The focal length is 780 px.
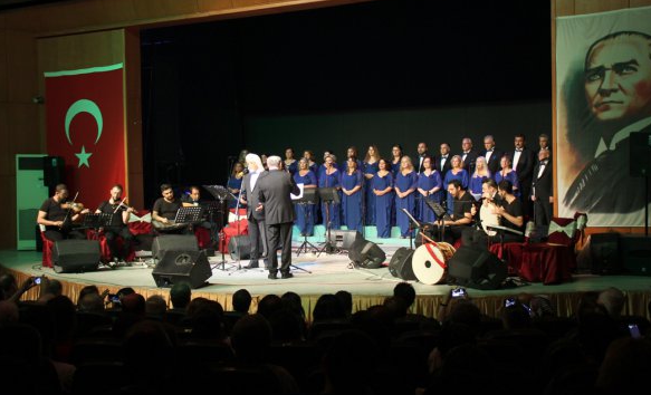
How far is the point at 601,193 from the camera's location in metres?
10.6

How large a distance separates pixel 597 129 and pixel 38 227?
9638 millimetres

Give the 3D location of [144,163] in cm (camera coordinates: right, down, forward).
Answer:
(-357, -67, 1538)

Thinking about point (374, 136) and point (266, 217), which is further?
point (374, 136)

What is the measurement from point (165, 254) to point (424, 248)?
3041 mm

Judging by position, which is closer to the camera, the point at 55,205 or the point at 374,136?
the point at 55,205

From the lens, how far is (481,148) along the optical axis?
1532 centimetres

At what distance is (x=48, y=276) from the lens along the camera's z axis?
10208mm

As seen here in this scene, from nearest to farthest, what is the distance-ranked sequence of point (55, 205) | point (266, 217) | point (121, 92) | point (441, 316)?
point (441, 316)
point (266, 217)
point (55, 205)
point (121, 92)

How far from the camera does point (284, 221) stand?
372 inches

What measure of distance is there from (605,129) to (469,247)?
331 cm

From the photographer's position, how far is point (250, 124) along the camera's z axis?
1821 cm

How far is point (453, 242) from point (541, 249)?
61.9 inches

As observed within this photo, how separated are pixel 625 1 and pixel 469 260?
4527 millimetres

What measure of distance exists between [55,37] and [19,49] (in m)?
0.70

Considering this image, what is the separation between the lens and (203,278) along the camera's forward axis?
9.10 metres

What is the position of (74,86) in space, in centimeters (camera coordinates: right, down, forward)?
(-476, -210, 1475)

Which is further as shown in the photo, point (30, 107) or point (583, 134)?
point (30, 107)

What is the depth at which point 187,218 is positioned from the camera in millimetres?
10771

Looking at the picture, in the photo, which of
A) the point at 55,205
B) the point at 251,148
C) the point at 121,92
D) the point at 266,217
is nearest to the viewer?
the point at 266,217

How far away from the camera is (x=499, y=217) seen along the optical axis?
9618mm

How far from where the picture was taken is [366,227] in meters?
15.0

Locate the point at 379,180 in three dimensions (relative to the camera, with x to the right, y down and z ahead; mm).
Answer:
(993, -320, 14472)
